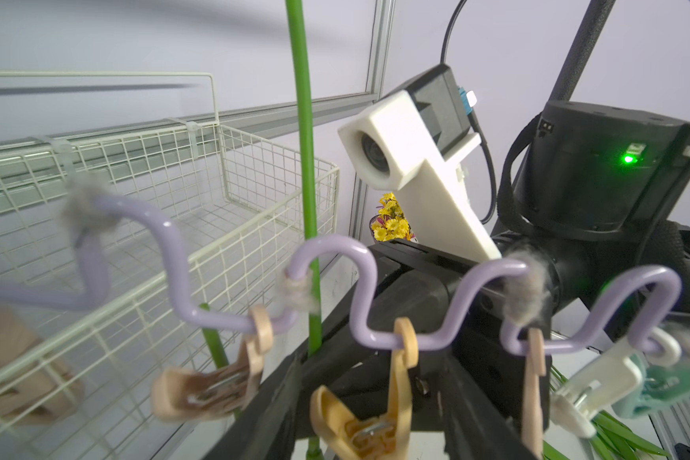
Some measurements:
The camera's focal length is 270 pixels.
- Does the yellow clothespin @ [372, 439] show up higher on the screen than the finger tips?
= no
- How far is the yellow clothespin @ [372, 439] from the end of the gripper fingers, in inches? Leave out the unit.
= 0.8
